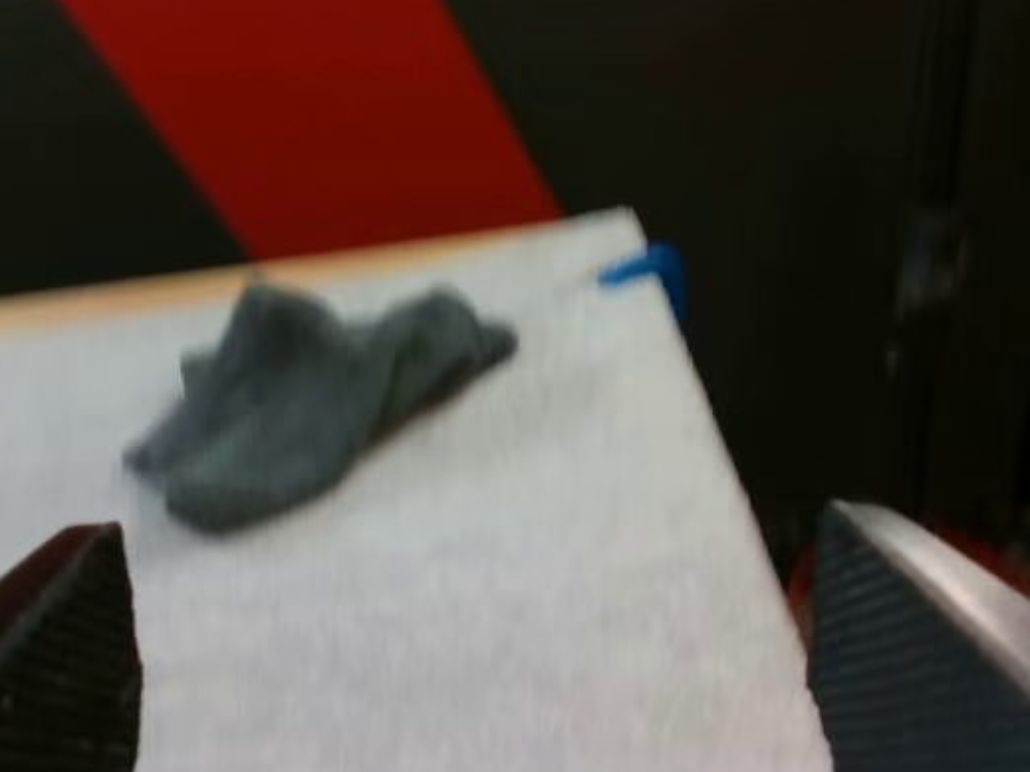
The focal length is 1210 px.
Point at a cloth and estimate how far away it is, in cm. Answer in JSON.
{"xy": [278, 413], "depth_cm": 65.6}
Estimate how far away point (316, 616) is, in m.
0.593
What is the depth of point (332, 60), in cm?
97.2
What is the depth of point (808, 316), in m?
1.097
